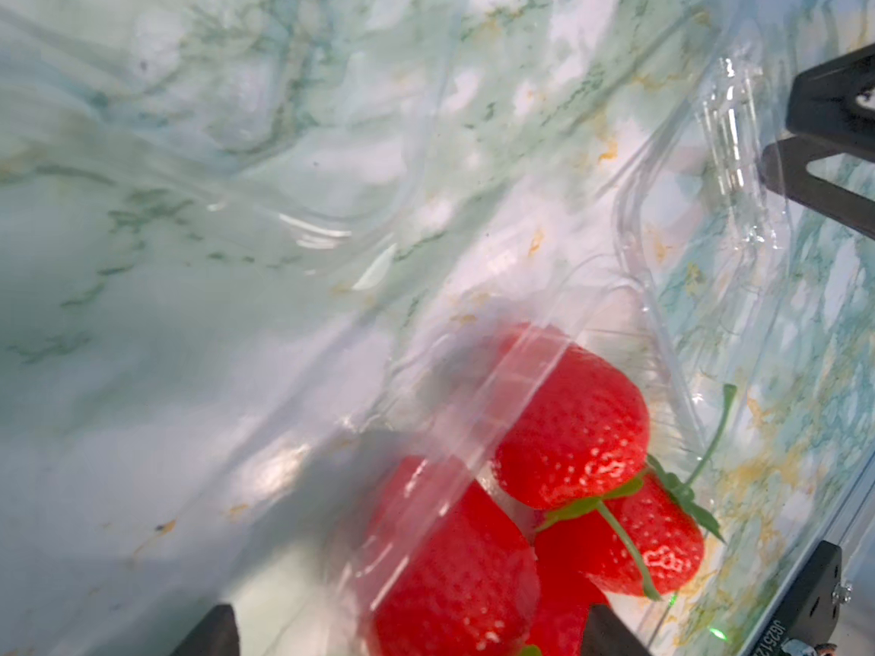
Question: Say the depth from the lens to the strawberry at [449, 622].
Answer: Around 4.2 in.

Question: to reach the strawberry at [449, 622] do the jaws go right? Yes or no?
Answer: yes

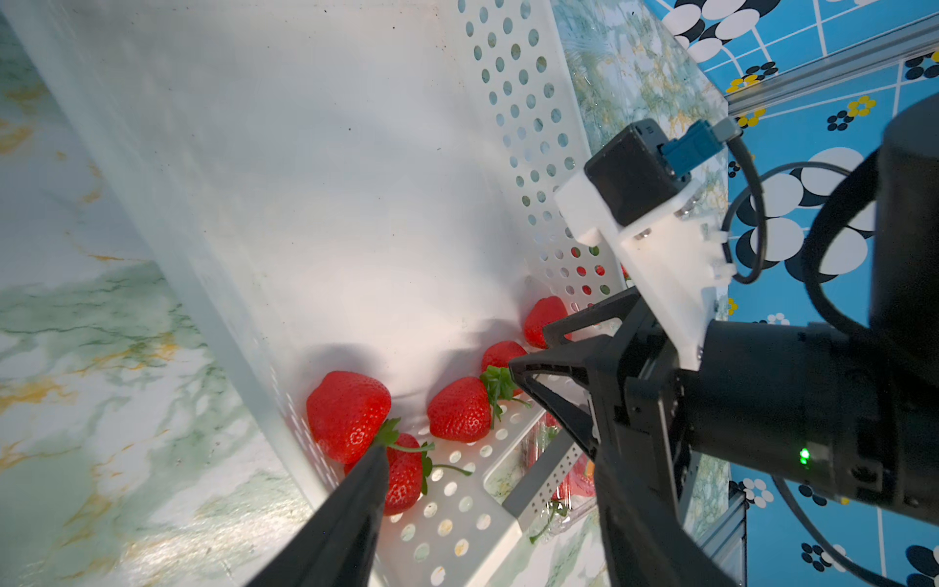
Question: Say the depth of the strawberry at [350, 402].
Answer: Around 7.0 in.

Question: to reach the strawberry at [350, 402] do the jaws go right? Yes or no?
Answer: no

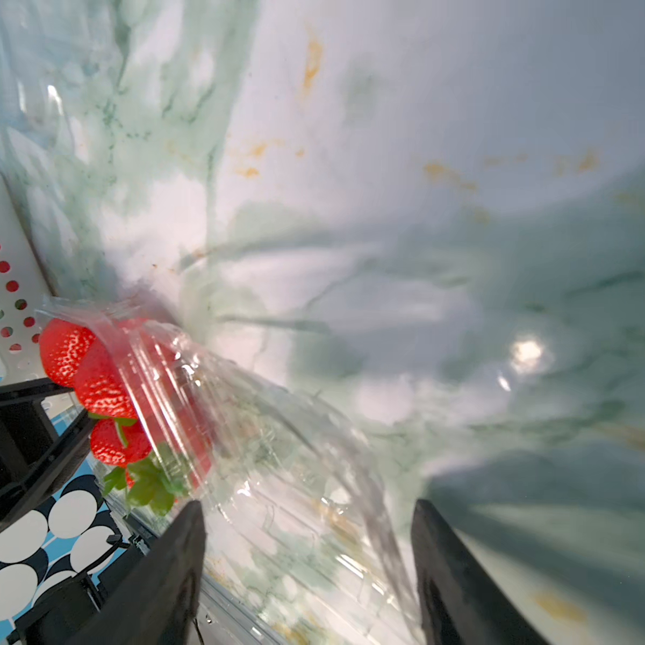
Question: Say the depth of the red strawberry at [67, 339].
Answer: Around 6.1 in.

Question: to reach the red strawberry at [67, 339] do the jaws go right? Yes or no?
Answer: no

